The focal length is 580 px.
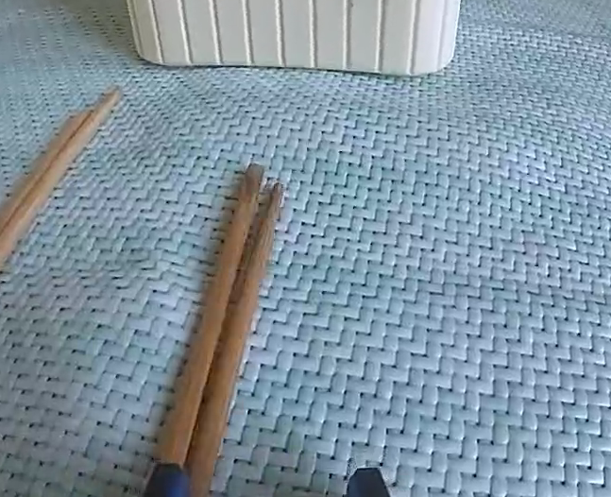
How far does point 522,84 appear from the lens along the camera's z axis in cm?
26.4

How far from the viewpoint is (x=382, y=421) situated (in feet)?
0.460

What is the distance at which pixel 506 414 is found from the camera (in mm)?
142

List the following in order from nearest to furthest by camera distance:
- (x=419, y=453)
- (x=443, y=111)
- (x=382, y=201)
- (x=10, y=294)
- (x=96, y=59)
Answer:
(x=419, y=453), (x=10, y=294), (x=382, y=201), (x=443, y=111), (x=96, y=59)

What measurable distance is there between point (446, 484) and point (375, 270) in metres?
0.071

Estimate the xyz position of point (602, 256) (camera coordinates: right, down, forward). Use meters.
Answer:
(0.104, 0.000, 0.186)

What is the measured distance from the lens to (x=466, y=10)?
33.7 cm

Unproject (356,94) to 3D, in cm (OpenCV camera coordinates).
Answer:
(2.3, -6.8, 24.9)

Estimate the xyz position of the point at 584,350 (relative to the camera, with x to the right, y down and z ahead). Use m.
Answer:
(0.083, 0.028, 0.156)

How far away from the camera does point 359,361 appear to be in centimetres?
15.3

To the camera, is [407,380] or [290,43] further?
[290,43]

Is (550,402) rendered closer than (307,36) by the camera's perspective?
Yes

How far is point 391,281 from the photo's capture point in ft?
0.575

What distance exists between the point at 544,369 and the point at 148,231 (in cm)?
13.0

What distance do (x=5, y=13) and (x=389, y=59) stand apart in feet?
0.945

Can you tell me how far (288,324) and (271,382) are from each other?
20 mm

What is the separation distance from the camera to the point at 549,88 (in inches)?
10.33

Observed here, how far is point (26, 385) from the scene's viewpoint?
0.473 feet

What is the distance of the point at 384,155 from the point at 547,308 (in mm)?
83

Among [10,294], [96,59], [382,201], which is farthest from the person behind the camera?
[96,59]

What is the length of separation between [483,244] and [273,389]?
88 millimetres

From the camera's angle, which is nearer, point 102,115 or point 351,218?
point 351,218

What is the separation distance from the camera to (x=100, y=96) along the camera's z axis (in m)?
0.259
